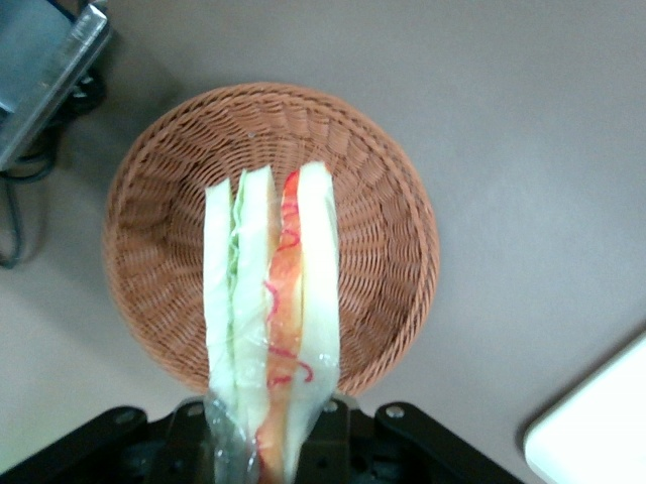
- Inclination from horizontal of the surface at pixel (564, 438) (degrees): 1°
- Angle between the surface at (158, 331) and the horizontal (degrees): 61°
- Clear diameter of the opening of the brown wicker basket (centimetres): 26.7 centimeters
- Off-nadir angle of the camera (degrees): 14°
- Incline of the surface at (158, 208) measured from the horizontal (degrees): 57°
